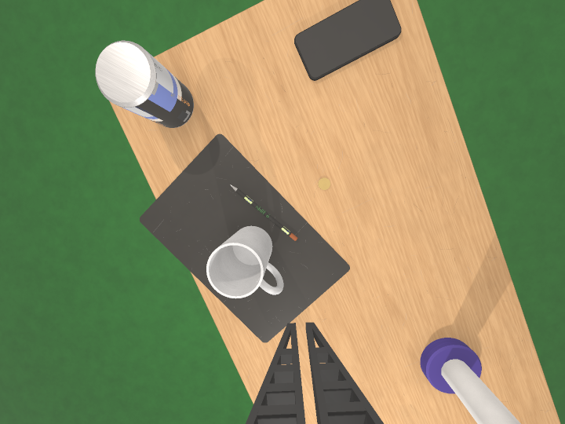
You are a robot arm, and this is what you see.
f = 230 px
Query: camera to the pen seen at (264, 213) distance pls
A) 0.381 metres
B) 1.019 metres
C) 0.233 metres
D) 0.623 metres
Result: A) 0.381 metres
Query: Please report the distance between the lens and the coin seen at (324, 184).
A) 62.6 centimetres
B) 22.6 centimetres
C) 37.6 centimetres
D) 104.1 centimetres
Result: C) 37.6 centimetres
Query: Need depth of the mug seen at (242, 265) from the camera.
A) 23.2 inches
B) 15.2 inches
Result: B) 15.2 inches
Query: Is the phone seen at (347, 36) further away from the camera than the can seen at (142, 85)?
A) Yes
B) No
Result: A) Yes
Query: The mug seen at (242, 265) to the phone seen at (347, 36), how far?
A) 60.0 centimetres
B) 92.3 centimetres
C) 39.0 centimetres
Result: C) 39.0 centimetres
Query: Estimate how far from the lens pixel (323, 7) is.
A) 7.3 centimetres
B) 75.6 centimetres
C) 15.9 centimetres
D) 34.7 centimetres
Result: D) 34.7 centimetres
